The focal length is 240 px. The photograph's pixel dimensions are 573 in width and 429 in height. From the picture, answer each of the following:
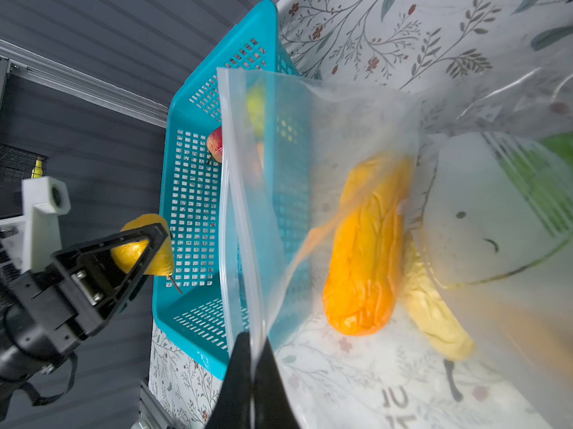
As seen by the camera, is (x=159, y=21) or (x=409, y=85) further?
(x=159, y=21)

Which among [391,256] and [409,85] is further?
[409,85]

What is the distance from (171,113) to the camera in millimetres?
392

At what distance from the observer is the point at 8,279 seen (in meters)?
0.174

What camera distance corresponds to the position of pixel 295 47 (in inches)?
13.81

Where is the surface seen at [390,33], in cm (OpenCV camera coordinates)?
(10.5, -17.4, 26.0)

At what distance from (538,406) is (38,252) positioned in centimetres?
37.5

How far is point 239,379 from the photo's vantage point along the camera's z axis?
70 mm

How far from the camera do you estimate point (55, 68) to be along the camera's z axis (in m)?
0.506

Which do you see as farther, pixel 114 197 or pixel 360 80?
pixel 114 197

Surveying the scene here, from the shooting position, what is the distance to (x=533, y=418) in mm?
178

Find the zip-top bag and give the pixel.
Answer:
(361,126)

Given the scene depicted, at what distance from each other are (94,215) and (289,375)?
0.601 metres

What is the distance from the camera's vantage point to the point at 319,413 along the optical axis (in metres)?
0.272

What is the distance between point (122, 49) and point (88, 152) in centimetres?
26.0

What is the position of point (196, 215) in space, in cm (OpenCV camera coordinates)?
(-16.4, 0.1, 41.5)

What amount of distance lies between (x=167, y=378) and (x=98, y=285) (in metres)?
0.462

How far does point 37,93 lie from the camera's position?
1.638 ft
